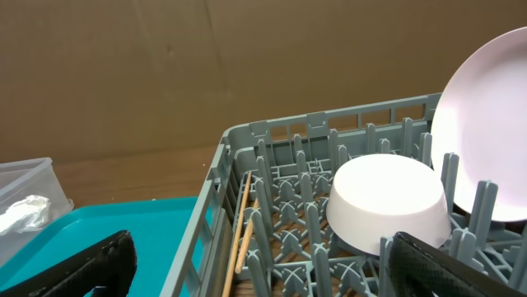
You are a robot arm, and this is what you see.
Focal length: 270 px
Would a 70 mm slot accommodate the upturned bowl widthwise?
No
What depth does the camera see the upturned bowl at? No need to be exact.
Roughly 234 mm.
